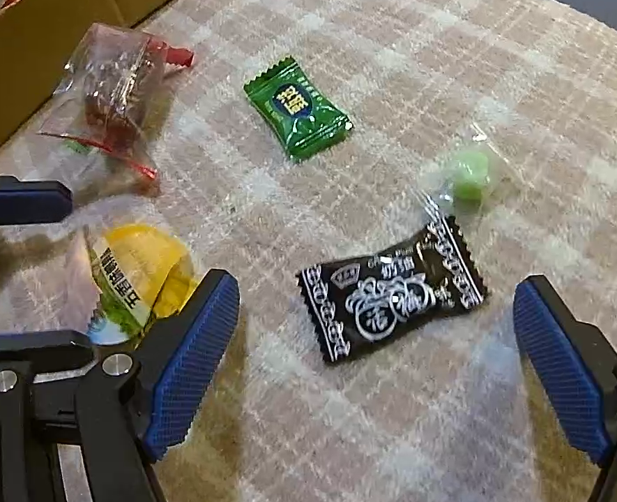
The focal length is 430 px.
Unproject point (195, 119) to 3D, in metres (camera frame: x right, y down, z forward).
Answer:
(-0.050, -0.054, 0.175)

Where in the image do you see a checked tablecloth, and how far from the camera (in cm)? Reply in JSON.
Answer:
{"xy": [613, 156], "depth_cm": 12.5}

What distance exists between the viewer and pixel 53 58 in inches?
7.57

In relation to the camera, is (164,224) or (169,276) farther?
(164,224)

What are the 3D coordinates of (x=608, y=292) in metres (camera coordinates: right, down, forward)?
(0.091, 0.017, 0.109)

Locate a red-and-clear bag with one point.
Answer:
(117, 80)

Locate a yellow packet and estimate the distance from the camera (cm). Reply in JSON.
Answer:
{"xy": [140, 269], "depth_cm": 13.1}

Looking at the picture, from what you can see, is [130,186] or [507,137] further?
[130,186]

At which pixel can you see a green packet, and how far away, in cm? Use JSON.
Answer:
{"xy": [298, 108], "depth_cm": 15.6}

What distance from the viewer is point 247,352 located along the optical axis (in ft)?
0.426

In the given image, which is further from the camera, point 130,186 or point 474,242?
point 130,186

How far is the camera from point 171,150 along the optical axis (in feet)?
0.558

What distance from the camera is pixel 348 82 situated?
16.4 centimetres

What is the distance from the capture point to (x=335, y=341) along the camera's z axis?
12.1 centimetres

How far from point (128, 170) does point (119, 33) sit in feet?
0.196

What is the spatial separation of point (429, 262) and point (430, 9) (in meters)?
0.131

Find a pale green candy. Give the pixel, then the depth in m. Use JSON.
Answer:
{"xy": [466, 174], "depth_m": 0.126}

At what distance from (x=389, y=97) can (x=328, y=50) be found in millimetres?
41

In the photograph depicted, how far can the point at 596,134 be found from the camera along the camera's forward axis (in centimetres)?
13.0

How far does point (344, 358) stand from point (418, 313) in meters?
0.025

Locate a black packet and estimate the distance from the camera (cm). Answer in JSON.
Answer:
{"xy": [390, 299], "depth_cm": 11.8}

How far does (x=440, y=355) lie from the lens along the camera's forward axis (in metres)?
0.117

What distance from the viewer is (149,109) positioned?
16.7 cm
